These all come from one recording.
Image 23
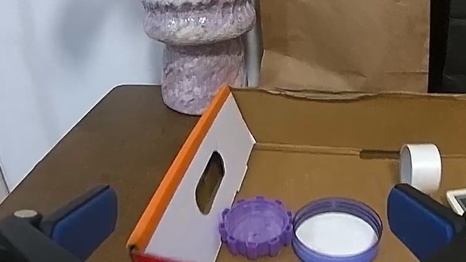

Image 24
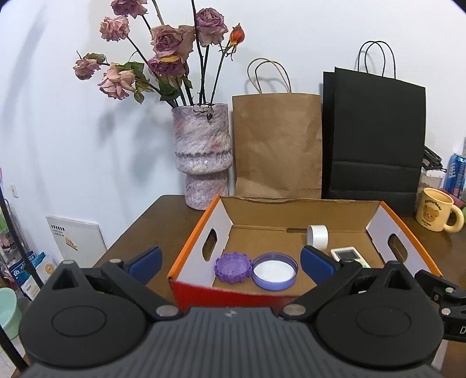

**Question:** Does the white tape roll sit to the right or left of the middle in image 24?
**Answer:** right

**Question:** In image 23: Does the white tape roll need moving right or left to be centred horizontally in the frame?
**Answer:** left

